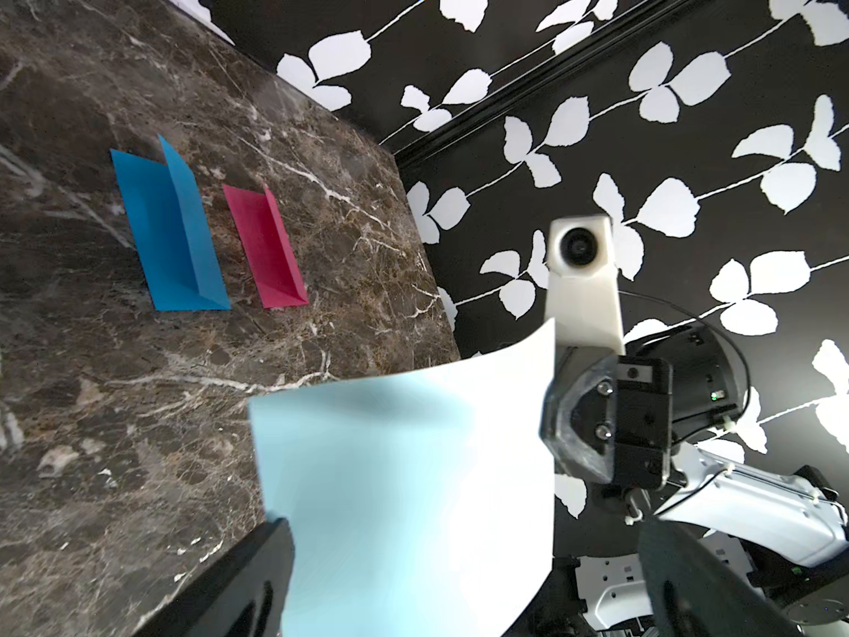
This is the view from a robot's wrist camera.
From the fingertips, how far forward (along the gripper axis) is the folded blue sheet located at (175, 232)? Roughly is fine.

24 cm

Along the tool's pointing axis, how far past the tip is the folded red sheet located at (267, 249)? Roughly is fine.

31 cm

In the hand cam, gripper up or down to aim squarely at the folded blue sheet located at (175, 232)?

Up

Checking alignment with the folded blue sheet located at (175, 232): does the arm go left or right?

Left

